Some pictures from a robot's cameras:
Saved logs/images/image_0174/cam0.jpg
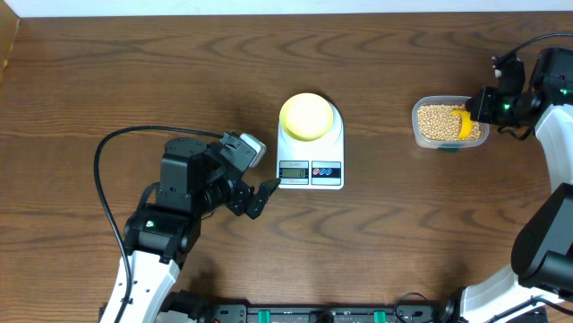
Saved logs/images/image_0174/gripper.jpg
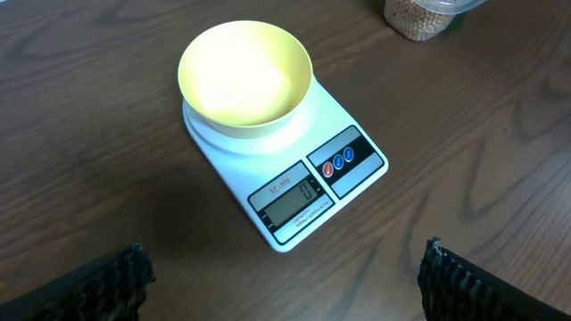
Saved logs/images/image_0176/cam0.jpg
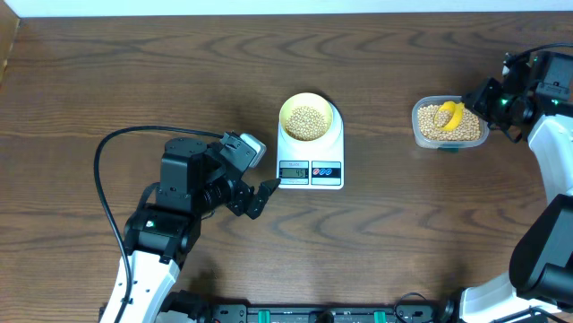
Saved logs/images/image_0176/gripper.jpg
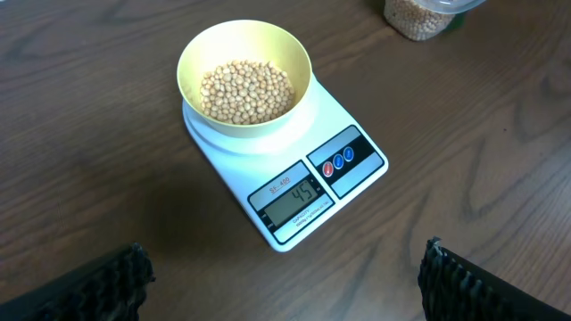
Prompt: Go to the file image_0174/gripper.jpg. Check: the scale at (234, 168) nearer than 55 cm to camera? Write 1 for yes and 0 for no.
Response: 1

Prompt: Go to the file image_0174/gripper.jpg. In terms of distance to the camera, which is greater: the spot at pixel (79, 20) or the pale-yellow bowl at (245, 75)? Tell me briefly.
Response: The spot at pixel (79, 20), by depth.

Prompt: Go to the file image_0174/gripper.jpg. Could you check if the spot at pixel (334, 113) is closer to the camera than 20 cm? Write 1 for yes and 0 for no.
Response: 0

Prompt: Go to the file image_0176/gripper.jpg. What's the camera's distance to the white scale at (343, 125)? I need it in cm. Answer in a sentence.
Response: The white scale at (343, 125) sits about 31.2 cm away.

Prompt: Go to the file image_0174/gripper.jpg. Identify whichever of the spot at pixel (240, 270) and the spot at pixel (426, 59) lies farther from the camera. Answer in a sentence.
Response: The spot at pixel (426, 59) is the farther one.

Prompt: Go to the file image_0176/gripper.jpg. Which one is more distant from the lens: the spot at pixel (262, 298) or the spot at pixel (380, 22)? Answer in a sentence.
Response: The more distant is the spot at pixel (380, 22).

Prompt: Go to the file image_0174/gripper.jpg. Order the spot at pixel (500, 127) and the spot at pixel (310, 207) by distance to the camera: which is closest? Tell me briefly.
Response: Closer: the spot at pixel (310, 207)

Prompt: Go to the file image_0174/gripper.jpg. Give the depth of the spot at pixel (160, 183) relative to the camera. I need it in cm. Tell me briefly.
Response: Roughly 29.3 cm.

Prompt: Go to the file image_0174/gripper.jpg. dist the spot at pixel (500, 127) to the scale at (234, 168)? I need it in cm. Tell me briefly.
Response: Estimated: 33.0 cm.

